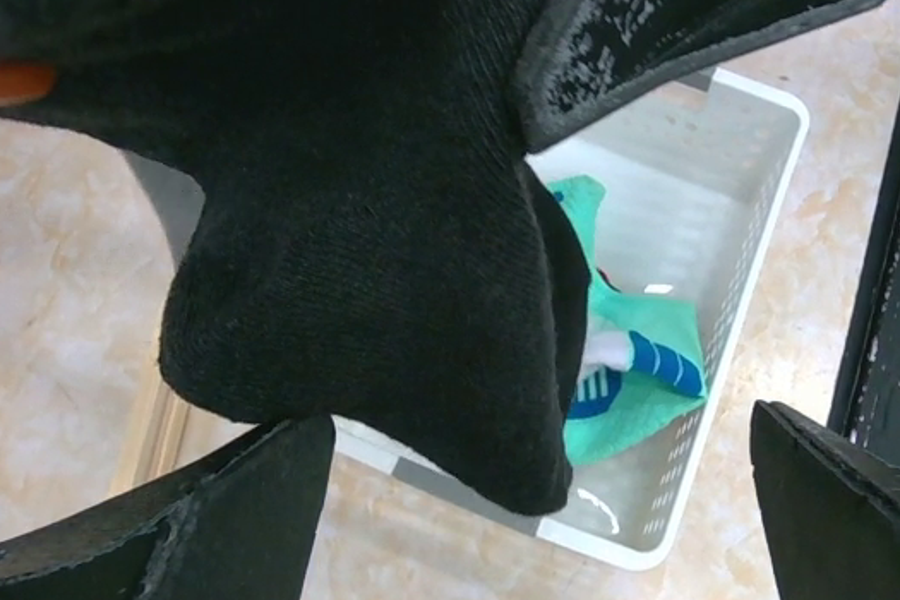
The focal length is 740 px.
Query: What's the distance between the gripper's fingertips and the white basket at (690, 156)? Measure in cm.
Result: 40.7
